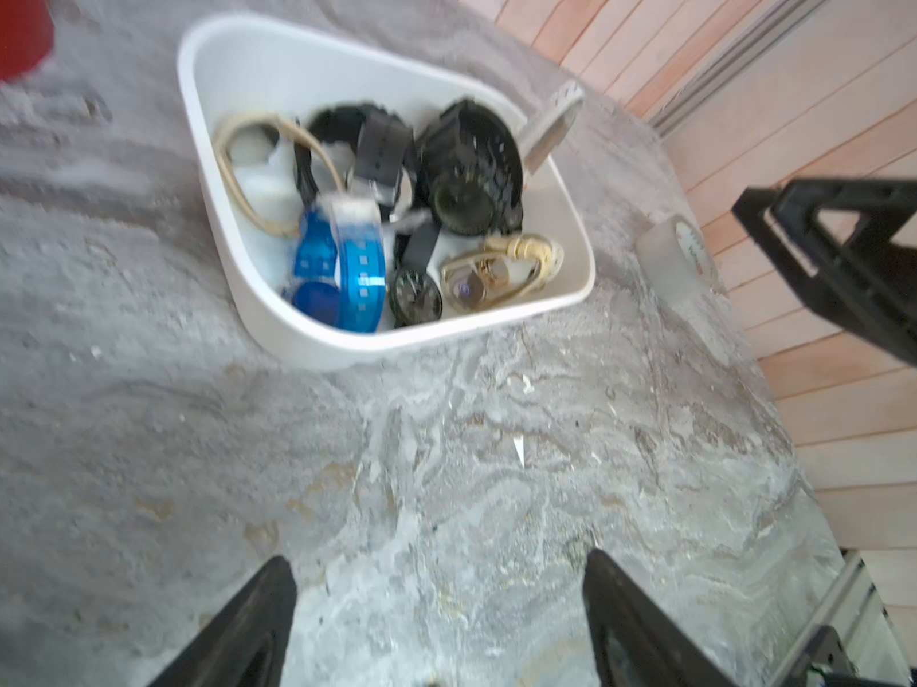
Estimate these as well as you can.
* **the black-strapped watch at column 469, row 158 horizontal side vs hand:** right
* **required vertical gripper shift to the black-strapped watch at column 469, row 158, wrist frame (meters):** 0.080 up
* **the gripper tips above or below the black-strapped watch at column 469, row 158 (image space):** below
